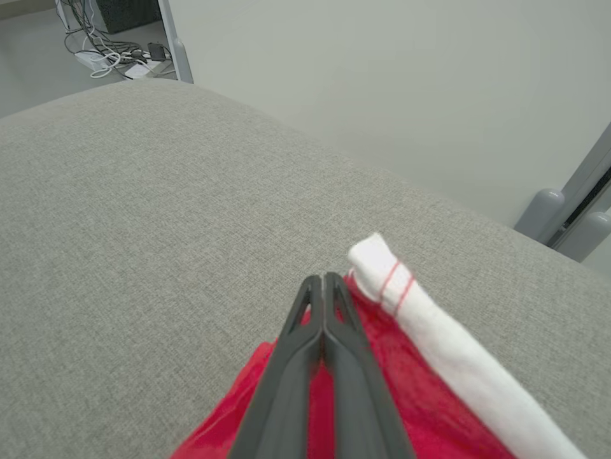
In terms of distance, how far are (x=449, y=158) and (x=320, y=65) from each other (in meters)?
0.314

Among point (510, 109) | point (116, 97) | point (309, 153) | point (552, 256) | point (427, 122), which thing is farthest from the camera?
point (427, 122)

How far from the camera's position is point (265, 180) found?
25.9 cm

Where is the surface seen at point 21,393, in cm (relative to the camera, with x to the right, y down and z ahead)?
(-12.7, 7.3, 13.5)

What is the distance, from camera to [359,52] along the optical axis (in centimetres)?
58.1

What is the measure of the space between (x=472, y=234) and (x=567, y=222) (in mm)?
383

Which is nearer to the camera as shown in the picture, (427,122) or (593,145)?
(593,145)

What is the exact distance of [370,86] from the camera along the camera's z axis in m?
0.601

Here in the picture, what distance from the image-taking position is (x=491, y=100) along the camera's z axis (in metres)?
0.471

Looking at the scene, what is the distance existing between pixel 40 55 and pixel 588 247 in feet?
8.344

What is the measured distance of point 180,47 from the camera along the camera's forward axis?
942 millimetres

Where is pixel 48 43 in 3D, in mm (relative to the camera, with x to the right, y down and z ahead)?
(-1426, -1032, 1812)

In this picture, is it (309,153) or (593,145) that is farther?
(593,145)

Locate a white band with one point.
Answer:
(437, 331)

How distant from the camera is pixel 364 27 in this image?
551 millimetres

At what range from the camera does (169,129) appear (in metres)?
0.318

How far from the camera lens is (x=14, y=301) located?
0.554ft

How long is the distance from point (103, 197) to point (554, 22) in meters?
0.523
